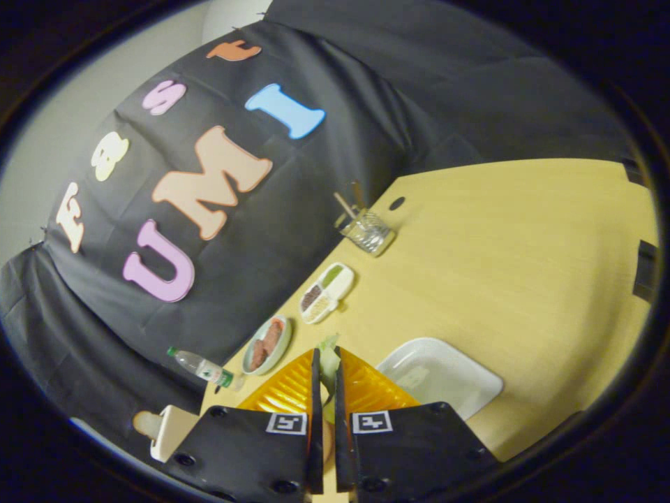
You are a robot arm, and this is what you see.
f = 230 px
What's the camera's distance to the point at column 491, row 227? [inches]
It's roughly 10.5 inches from the lens.
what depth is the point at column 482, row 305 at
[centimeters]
Somewhere near 20.4 centimeters.
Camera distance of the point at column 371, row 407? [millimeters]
68 millimeters, roughly.
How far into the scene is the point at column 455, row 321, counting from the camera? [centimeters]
I'd estimate 22.0 centimeters.
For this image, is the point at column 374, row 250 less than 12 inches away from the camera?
no
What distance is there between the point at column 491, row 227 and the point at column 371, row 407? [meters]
I get 0.305 meters.
